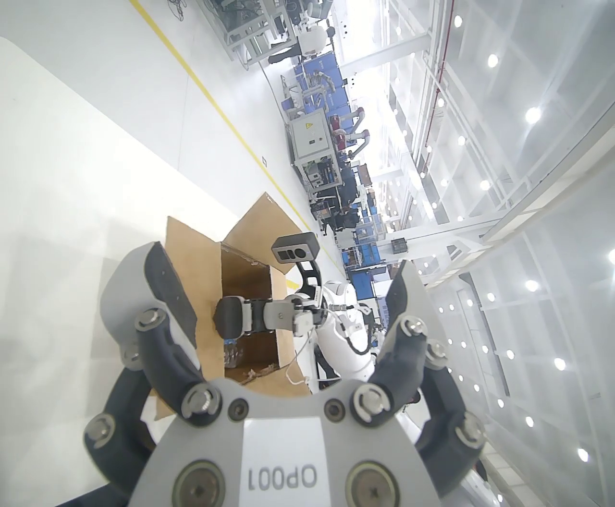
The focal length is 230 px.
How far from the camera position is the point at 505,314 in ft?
20.848

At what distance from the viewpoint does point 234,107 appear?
2543 mm

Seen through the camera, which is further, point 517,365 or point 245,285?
point 517,365

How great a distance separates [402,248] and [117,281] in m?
8.073

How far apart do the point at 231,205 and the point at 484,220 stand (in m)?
7.270

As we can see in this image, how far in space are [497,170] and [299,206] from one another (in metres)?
5.183

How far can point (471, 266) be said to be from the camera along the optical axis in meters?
7.488

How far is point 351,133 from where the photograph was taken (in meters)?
4.859

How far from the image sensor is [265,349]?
533 millimetres

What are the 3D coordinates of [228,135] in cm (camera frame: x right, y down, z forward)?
(-63.2, -114.1, 227.7)

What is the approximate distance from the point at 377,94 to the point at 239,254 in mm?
8516

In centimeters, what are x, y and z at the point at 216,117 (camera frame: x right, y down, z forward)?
(-70.9, -124.1, 212.1)

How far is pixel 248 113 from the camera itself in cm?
292.9

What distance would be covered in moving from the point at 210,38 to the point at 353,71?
485.3 cm

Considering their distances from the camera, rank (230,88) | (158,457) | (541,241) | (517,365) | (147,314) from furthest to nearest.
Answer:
1. (517,365)
2. (541,241)
3. (230,88)
4. (147,314)
5. (158,457)

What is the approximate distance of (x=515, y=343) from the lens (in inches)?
240.76

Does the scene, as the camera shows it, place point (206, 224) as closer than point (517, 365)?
Yes

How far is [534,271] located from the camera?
530.5 cm

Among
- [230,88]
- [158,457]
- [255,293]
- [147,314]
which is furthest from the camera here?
[230,88]

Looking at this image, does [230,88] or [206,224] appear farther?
[230,88]

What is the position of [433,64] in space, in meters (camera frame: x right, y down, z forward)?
(3.629, -4.753, 5.554)

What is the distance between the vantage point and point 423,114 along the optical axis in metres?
6.718

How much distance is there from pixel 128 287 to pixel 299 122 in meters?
5.350
